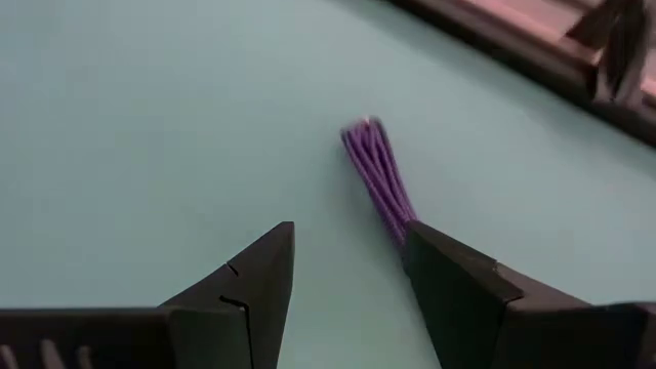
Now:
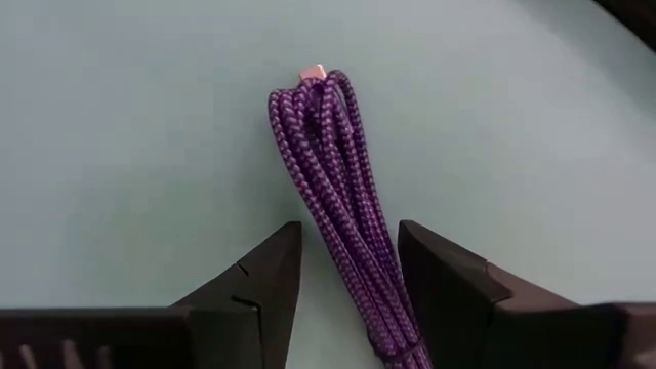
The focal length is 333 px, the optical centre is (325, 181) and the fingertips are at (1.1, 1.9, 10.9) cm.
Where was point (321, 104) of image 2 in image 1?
[369, 136]
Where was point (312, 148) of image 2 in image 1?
[367, 163]
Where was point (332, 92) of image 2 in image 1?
[375, 129]
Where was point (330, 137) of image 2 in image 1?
[376, 157]
